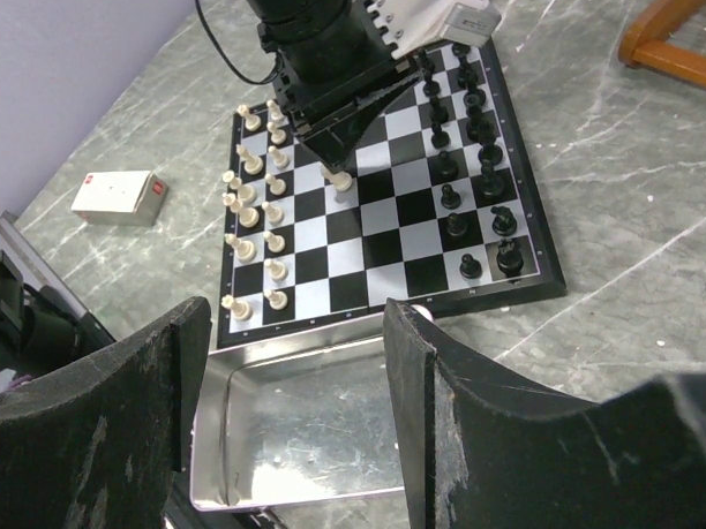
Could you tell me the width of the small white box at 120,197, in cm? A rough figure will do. Roughly 6 cm.
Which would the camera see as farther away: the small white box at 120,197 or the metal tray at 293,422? The small white box.
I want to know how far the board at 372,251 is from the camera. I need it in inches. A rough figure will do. Roughly 16 in.
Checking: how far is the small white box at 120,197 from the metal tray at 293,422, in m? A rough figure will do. Roughly 0.33 m.
